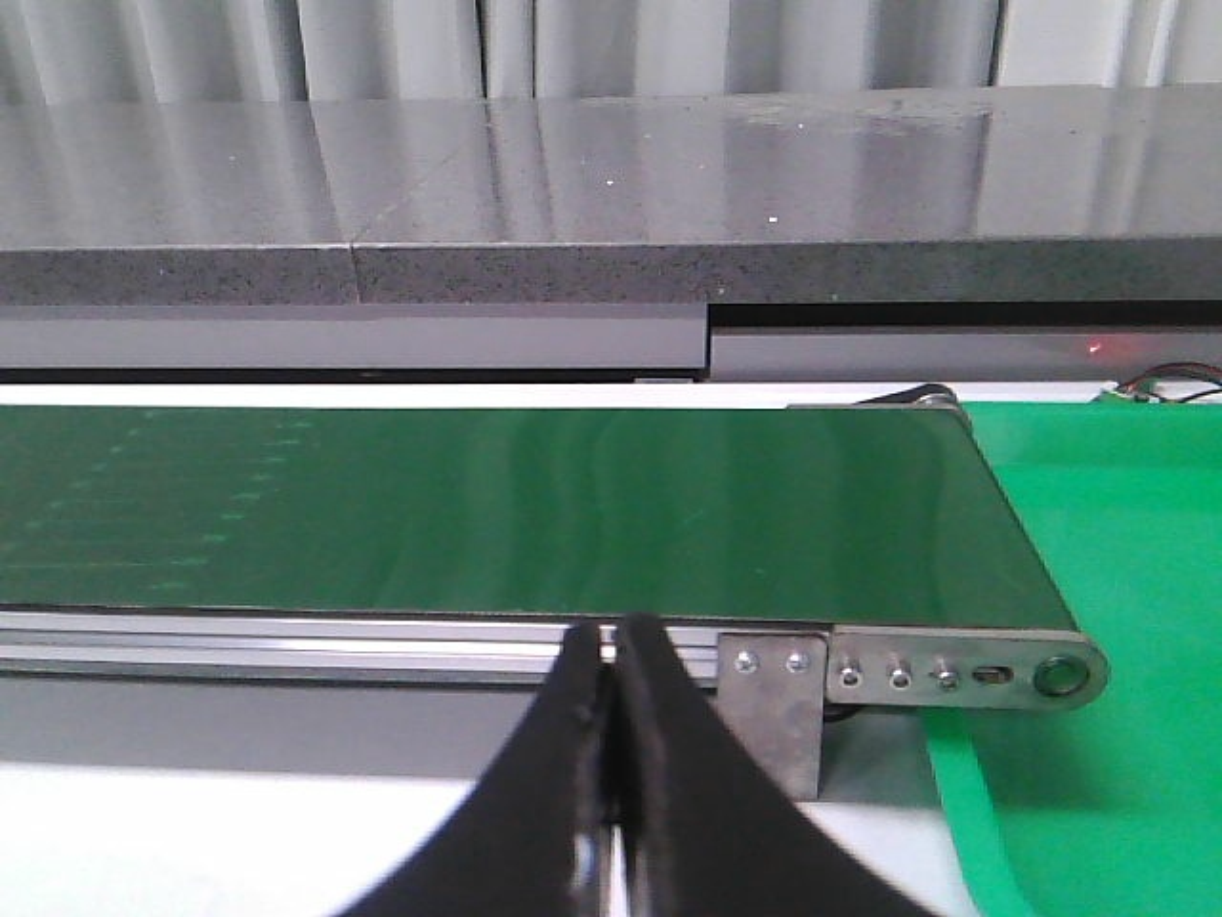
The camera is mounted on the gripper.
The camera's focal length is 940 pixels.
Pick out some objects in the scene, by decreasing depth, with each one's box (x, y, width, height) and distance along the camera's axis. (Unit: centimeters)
1. green conveyor belt: [0, 407, 1071, 222]; 34.3 cm
2. bright green mat: [926, 405, 296, 512]; 30.5 cm

